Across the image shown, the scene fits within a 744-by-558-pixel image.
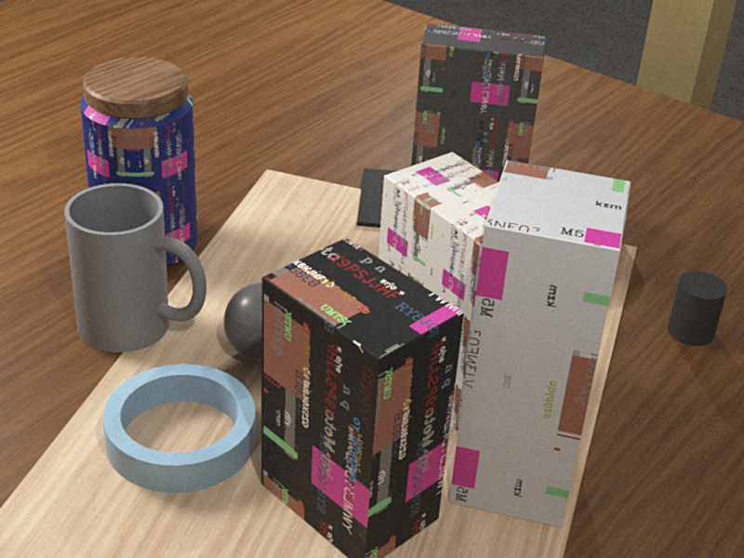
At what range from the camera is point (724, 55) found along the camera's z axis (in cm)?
302.5

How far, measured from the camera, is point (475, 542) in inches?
28.94

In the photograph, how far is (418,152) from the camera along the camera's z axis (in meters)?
0.924

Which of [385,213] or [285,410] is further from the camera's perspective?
[385,213]

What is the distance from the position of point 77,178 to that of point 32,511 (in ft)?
1.320

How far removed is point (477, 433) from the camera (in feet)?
2.371

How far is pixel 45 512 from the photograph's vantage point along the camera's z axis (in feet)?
2.414

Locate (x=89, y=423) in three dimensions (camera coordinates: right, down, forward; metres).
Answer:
(-0.189, 0.097, 0.803)

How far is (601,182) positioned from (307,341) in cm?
19.0

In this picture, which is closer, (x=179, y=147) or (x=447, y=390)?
(x=447, y=390)

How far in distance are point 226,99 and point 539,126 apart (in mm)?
313

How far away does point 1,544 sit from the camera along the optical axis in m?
0.713

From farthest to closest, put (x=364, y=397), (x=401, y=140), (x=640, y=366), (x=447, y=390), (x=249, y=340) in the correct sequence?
(x=401, y=140), (x=640, y=366), (x=249, y=340), (x=447, y=390), (x=364, y=397)

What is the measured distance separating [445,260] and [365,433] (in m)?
0.153

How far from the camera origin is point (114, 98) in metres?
0.865

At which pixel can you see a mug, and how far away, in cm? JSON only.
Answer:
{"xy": [125, 268], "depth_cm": 82.4}

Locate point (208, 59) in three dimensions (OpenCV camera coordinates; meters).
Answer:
(-0.173, -0.233, 1.271)

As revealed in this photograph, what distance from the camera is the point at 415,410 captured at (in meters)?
0.667
